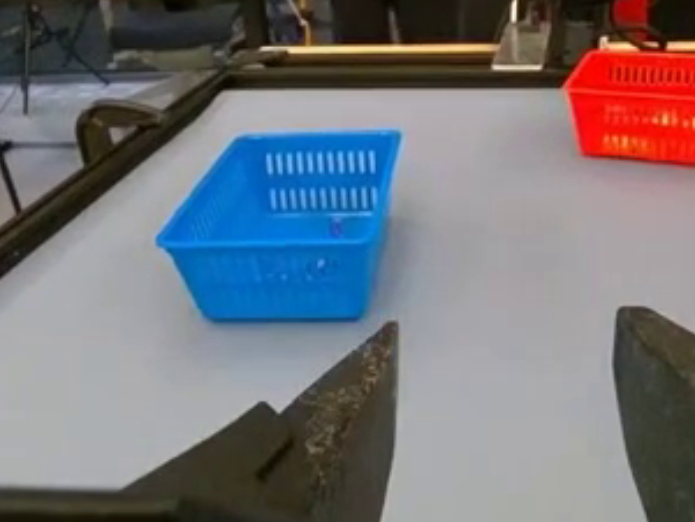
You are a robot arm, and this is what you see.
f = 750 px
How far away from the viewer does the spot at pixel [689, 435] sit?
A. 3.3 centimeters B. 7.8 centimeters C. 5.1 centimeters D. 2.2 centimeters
B
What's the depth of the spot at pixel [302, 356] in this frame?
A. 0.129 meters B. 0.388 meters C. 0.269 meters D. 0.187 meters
B
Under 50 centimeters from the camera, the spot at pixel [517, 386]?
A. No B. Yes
B
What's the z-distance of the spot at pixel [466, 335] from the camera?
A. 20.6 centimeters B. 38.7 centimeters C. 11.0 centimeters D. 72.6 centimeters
B
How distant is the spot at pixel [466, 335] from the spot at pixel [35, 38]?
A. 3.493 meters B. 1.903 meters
A
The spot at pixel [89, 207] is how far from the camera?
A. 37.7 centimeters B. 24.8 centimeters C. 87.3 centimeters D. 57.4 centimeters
D
